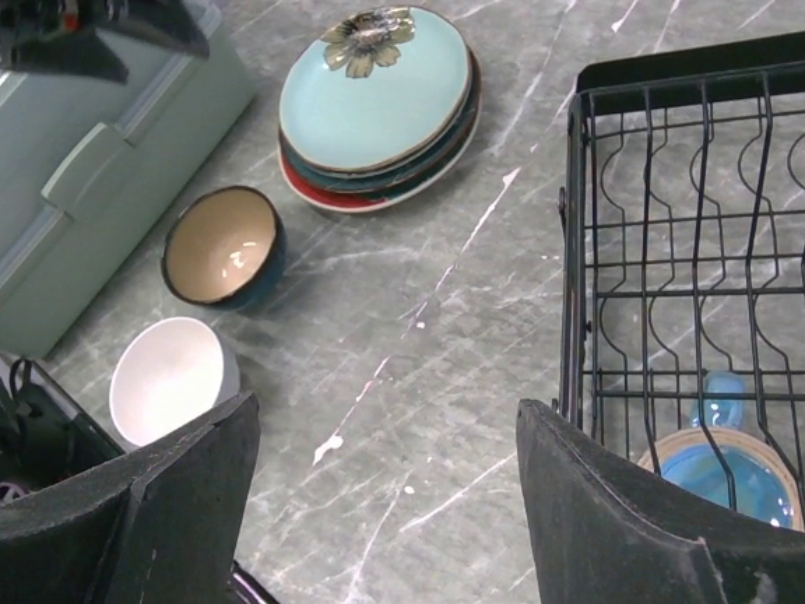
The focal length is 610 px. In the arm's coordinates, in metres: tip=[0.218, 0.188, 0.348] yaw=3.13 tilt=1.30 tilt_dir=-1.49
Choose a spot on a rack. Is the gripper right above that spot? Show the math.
Rack: at (773, 206)
Where the gripper would land: (552, 536)
Offset right in the image: about 0.195 m
Offset up in the image: about 0.236 m
Image right, in the arm's axes = (cos(yaw), sin(yaw)) = (cos(3.13), sin(3.13)) = (-1.000, 0.012)
Image up, in the arm's axes = (-sin(yaw), cos(yaw)) = (-0.012, -1.000)
Move = offset right * image right + offset up * image up = 0.195 * (-1.000, 0.012) + 0.236 * (-0.012, -1.000) = (-0.198, -0.234) m
New position = tip + move = (0.218, 0.188) + (-0.198, -0.234) = (0.020, -0.046) m
Distance to move = sqrt((-0.198)^2 + (-0.234)^2) = 0.307 m
Lined up (within 0.02 m)? 0.307 >= 0.02, so no
